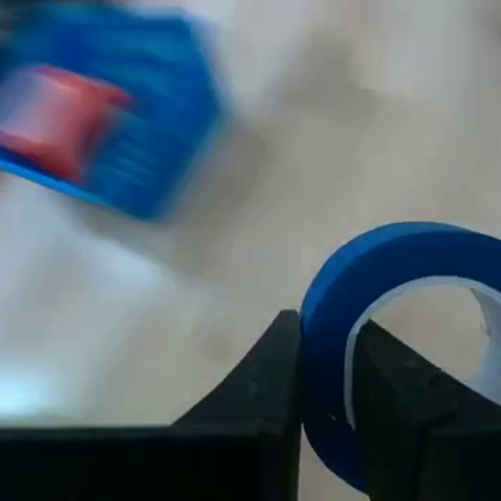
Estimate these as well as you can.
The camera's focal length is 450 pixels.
up-down alignment to the blue tape roll, tool frame ... Up: 23 mm.
lateral gap to the blue tape roll ... Right: 16 mm.
